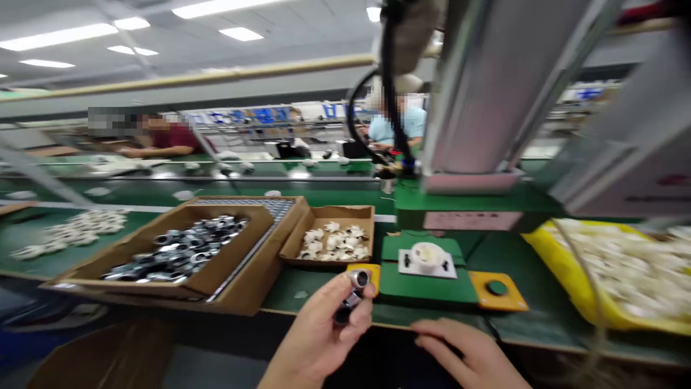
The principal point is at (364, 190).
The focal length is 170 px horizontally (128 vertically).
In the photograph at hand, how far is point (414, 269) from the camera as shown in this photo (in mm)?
322

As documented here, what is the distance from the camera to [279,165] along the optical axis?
1.283 meters

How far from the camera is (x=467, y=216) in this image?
0.138 meters

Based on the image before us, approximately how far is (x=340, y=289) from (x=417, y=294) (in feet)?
0.636

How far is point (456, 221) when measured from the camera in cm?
14.5

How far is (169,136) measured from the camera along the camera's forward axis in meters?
1.743

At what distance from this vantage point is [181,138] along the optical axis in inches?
66.73

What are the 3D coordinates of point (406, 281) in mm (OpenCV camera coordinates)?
(79, 225, 319)

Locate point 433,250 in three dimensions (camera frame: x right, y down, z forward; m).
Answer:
(0.126, 0.145, 0.313)

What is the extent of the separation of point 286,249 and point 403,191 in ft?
1.224

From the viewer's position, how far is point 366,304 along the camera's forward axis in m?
0.188

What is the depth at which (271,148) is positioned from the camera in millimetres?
1246

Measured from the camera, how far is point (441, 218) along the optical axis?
0.143 meters

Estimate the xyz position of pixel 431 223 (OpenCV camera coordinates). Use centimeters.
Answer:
(5.8, 3.7, 15.0)
